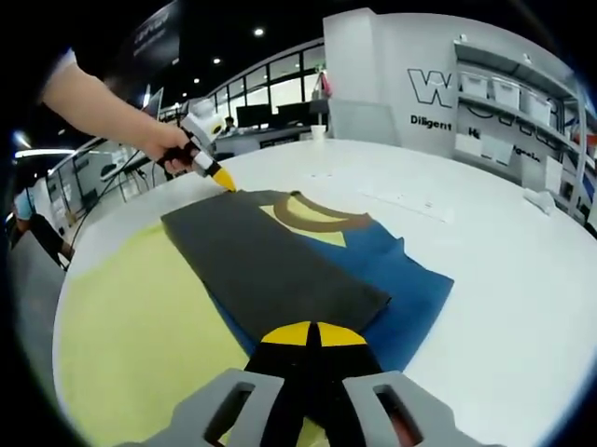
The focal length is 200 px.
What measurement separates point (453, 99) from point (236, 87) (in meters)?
4.959

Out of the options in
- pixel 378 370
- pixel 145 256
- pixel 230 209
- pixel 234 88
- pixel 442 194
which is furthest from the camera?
pixel 234 88

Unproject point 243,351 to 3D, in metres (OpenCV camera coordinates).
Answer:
(-0.043, 0.076, 0.106)

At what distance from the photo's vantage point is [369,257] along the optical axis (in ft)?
0.556

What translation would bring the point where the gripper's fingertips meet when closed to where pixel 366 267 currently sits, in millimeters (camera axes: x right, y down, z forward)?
(35, -27, 30)

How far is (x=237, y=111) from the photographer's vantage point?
2258mm

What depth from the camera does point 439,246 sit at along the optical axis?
0.183 meters

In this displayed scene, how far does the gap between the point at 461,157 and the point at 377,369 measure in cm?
194.7

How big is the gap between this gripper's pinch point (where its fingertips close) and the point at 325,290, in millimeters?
19

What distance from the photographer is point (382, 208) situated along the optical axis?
10.30 inches

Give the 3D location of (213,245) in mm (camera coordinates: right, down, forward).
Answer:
(-106, 13, 196)

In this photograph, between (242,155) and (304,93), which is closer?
(242,155)

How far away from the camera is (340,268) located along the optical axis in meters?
0.160

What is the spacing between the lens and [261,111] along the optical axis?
249.1cm

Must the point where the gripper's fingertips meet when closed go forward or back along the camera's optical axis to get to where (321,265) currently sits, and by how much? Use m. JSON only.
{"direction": "forward", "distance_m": 0.038}

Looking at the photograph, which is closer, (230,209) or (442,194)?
(230,209)

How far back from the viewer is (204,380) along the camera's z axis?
0.276 ft

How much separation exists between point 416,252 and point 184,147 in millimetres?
388

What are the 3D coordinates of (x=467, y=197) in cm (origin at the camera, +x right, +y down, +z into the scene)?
(31.4, -7.1, 29.7)

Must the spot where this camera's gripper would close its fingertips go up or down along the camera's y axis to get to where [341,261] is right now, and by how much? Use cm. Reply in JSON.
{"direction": "up", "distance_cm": 3.1}

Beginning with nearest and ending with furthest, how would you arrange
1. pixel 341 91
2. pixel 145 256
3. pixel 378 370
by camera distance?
pixel 378 370
pixel 145 256
pixel 341 91

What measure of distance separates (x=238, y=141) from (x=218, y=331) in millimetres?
2488

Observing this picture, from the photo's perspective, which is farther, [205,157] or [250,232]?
[205,157]

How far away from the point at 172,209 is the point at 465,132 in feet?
8.401

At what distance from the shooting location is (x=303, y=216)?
0.244 metres

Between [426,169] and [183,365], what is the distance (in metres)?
0.609

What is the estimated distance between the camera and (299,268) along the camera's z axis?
16.3 cm
